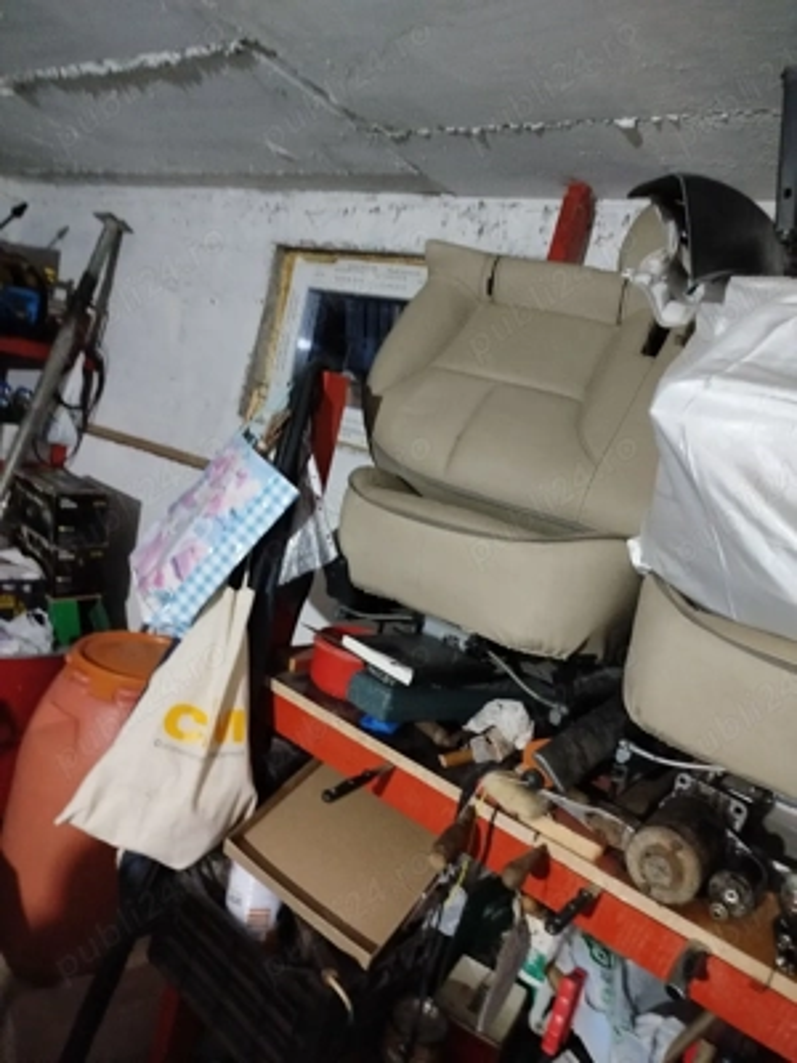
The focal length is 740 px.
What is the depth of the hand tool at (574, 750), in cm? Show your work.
Edges: (545, 777), (624, 711)
True size across the view ≈ 16.2 cm
Apparent size = √((624 − 545)² + (777 − 711)²) = 103 px
Depth = focal length × true size ÷ apparent size = 740 × 16.2 ÷ 103 = 116.4 cm
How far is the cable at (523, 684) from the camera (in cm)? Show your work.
Edges: (486, 653), (564, 712)
True size across the view ≈ 15.2 cm
Apparent size = √((564 − 486)² + (712 − 653)²) = 98 px
Depth = focal length × true size ÷ apparent size = 740 × 15.2 ÷ 98 = 114.8 cm
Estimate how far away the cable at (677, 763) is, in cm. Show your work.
Edges: (619, 745), (721, 774)
True size across the view ≈ 14.4 cm
Apparent size = √((721 − 619)² + (774 − 745)²) = 106 px
Depth = focal length × true size ÷ apparent size = 740 × 14.4 ÷ 106 = 100.5 cm
